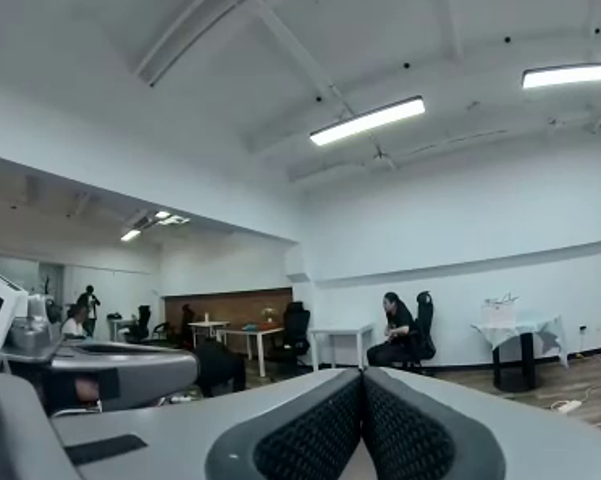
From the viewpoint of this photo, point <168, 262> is 810 centimetres away.
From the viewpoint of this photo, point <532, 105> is 234 centimetres away.
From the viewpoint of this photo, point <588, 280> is 191 centimetres away.
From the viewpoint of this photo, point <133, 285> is 737 centimetres away.
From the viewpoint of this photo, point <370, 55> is 235 centimetres away.
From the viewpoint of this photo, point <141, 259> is 775 centimetres away.
